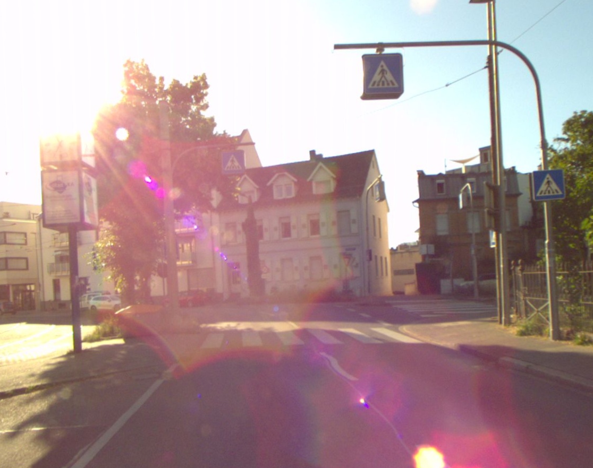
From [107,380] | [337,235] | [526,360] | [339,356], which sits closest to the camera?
[107,380]

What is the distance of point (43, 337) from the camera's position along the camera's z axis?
19.0m

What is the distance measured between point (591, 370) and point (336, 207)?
3346cm

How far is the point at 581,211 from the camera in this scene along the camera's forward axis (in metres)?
11.8

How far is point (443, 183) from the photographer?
45.7 metres

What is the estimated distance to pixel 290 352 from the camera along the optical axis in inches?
445

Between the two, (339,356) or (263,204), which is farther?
(263,204)

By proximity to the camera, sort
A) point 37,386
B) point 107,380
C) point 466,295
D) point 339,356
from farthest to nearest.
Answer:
point 466,295, point 339,356, point 107,380, point 37,386

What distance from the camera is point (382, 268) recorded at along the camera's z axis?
153ft

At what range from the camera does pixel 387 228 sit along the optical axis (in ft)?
165

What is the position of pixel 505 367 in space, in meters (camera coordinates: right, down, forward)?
(3.69, 2.41, 8.78)

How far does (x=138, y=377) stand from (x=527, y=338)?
27.5 ft

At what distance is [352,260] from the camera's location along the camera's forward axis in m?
34.4

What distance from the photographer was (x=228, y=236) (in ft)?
144

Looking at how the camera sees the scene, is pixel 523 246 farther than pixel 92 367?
Yes

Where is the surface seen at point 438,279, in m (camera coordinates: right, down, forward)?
(11.76, 4.03, 42.01)

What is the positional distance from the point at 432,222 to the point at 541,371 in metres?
35.3

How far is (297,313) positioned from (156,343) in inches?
400

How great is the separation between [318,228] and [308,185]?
3.90m

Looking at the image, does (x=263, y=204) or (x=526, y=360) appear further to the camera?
(x=263, y=204)

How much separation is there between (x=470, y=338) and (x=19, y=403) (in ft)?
34.1

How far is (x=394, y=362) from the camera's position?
9.84m

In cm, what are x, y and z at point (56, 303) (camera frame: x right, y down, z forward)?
(-2644, 755, 5028)
